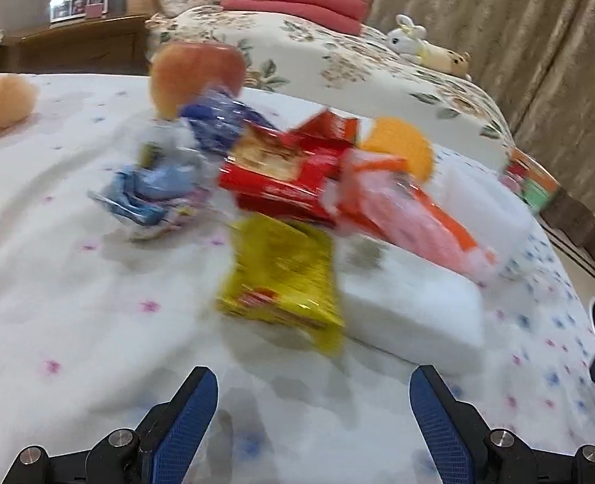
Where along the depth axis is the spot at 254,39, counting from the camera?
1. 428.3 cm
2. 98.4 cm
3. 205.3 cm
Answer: 2
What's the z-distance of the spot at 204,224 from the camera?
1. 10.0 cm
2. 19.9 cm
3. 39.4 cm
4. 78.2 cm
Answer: 2
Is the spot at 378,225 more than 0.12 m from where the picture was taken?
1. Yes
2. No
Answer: 1
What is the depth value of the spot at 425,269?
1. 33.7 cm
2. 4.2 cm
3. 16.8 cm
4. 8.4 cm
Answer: 3
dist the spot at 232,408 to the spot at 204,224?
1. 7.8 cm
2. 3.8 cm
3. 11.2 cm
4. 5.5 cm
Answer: 3
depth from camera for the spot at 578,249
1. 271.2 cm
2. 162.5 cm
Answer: 2
